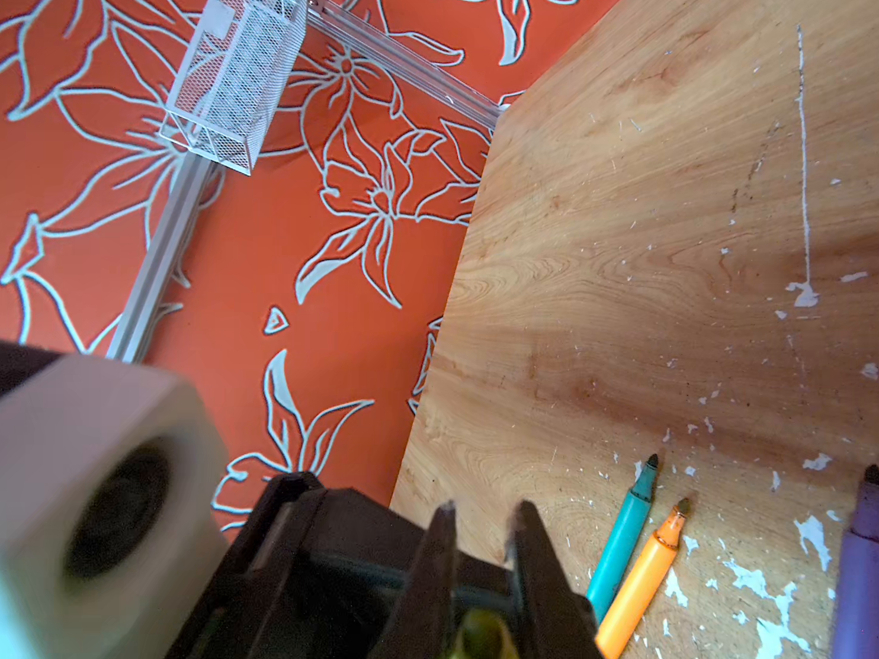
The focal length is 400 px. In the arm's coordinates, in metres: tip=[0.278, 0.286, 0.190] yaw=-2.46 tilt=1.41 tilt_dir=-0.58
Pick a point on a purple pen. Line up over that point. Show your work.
Purple pen: pixel (864, 592)
Where the gripper would land: (481, 523)
Error right in the picture: about 0.002 m
Error up in the picture: about -0.003 m
Picture right, in the arm's axes = (cos(yaw), sin(yaw)) = (cos(-2.46), sin(-2.46)) = (-0.777, -0.630)
Picture up, in the arm's axes = (-sin(yaw), cos(yaw)) = (0.630, -0.777)
Move = error right * picture right + error up * picture up = 0.002 * (-0.777, -0.630) + (-0.003) * (0.630, -0.777) = (-0.003, 0.001) m
Target = tip + move = (0.278, 0.286) + (-0.003, 0.001) = (0.275, 0.287) m
Length of the move = sqrt((-0.003)^2 + 0.001^2) = 0.003 m
Lined up already (within 0.02 m)? 0.003 < 0.02, so yes
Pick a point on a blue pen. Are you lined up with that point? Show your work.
Blue pen: pixel (639, 498)
Where the gripper would land: (481, 523)
Error right in the picture: about -0.090 m (as if seen from straight overhead; perspective puts the point's pixel right of the landing spot)
Error up in the picture: about 0.054 m
Picture right, in the arm's axes = (cos(yaw), sin(yaw)) = (cos(-2.46), sin(-2.46)) = (-0.777, -0.630)
Picture up, in the arm's axes = (-sin(yaw), cos(yaw)) = (0.630, -0.777)
Move = error right * picture right + error up * picture up = -0.090 * (-0.777, -0.630) + 0.054 * (0.630, -0.777) = (0.104, 0.015) m
Target = tip + move = (0.278, 0.286) + (0.104, 0.015) = (0.382, 0.301) m
Length of the move = sqrt(0.104^2 + 0.015^2) = 0.105 m
Lined up (within 0.02 m)? 0.105 >= 0.02, so no
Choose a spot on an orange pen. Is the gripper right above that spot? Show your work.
Orange pen: pixel (659, 552)
Where the gripper would land: (481, 523)
Error right in the picture: about -0.085 m (as if seen from straight overhead; perspective puts the point's pixel right of the landing spot)
Error up in the picture: about 0.025 m (as if seen from straight overhead; perspective puts the point's pixel below the landing spot)
Picture right, in the arm's axes = (cos(yaw), sin(yaw)) = (cos(-2.46), sin(-2.46)) = (-0.777, -0.630)
Picture up, in the arm's axes = (-sin(yaw), cos(yaw)) = (0.630, -0.777)
Move = error right * picture right + error up * picture up = -0.085 * (-0.777, -0.630) + 0.025 * (0.630, -0.777) = (0.082, 0.034) m
Target = tip + move = (0.278, 0.286) + (0.082, 0.034) = (0.360, 0.320) m
Length of the move = sqrt(0.082^2 + 0.034^2) = 0.089 m
Lined up (within 0.02 m)? 0.089 >= 0.02, so no
